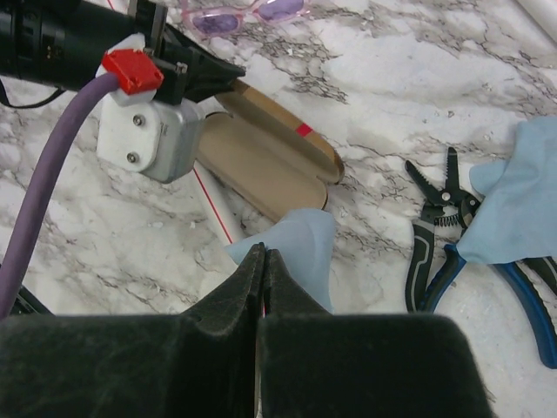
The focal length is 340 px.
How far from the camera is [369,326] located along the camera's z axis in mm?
32

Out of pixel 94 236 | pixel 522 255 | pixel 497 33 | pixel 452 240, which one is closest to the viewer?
pixel 522 255

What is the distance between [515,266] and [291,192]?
20.9 centimetres

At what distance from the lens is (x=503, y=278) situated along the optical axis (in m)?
0.304

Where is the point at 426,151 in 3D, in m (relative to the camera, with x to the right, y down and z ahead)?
(0.144, -0.059, 0.337)

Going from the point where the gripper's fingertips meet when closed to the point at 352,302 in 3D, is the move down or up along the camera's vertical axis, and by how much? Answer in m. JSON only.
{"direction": "down", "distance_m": 0.068}

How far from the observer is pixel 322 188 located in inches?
13.19

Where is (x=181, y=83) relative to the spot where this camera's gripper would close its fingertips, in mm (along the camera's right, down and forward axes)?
(-42, -81, 14)

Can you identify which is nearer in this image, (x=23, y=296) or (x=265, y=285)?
(x=265, y=285)

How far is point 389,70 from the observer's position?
1.175 ft

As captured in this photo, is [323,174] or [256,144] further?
[256,144]

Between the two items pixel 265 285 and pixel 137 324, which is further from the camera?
pixel 265 285

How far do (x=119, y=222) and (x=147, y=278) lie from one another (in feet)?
0.243

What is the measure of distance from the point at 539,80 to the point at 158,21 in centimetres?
34.9

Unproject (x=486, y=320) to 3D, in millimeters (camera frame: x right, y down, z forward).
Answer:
(184, 97, 301)

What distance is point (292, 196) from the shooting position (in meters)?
0.338

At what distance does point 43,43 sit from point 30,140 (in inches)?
12.11

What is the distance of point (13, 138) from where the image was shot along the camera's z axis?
1.440ft

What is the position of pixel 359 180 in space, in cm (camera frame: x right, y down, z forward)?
(7.9, -3.1, 34.5)

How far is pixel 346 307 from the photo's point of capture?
1.072 feet

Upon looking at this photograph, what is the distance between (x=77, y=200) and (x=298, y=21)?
334 mm

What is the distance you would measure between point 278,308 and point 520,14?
0.420m

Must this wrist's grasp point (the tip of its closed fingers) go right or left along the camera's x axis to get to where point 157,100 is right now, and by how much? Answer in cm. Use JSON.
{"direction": "left", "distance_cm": 5.3}

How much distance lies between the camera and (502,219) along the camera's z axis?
29.2 cm

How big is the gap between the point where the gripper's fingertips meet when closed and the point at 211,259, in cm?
22.4

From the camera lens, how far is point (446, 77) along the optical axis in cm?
34.6

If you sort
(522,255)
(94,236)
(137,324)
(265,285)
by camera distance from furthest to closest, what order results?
(94,236) → (522,255) → (265,285) → (137,324)
